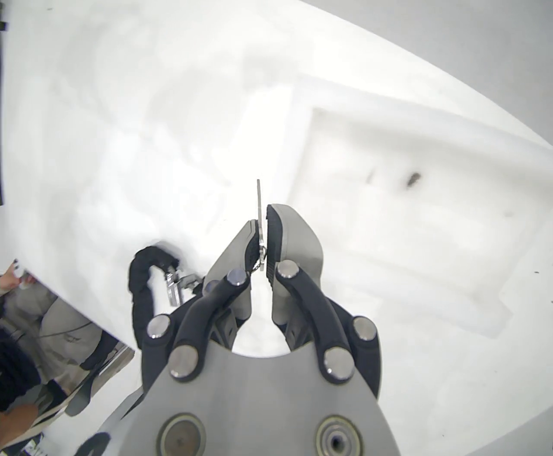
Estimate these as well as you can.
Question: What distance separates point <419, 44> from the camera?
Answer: about 15.8cm

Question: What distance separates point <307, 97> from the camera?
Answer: about 19.2cm

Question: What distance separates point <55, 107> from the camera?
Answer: about 26.9cm

